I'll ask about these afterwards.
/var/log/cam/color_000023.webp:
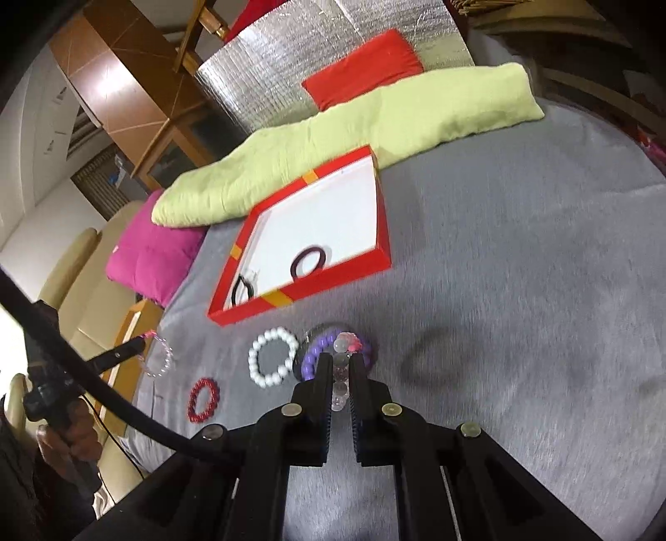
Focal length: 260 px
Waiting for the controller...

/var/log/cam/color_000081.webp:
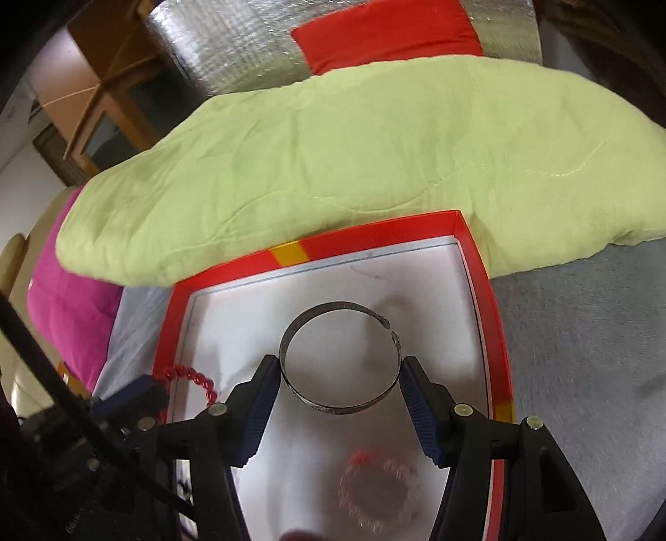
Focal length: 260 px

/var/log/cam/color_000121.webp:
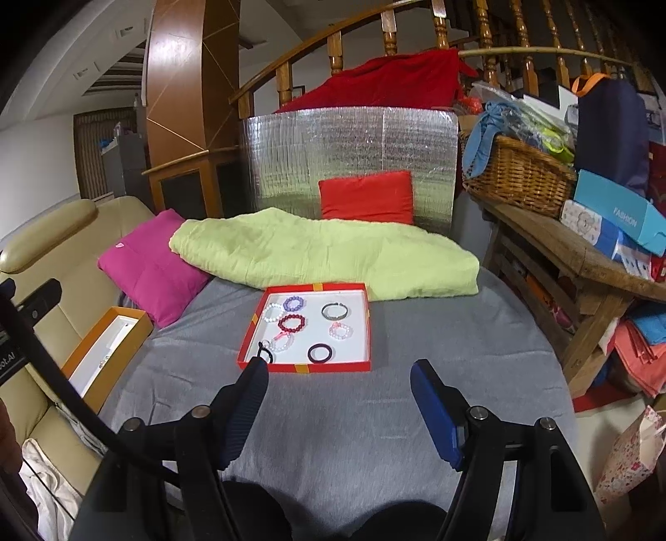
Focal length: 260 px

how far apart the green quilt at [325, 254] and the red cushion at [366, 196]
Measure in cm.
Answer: 49.3 centimetres
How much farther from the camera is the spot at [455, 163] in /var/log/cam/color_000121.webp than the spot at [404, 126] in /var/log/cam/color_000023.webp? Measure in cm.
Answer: 57.9 centimetres
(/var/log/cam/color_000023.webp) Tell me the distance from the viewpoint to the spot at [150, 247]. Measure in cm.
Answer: 56.0 centimetres
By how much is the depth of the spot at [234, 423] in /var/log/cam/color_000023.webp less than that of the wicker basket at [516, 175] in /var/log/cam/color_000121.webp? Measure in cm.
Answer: 34.9 centimetres
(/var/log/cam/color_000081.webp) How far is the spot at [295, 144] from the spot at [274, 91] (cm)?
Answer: 31.1 centimetres
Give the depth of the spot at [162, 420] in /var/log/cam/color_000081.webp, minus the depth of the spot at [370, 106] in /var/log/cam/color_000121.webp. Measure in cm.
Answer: -69.8 centimetres
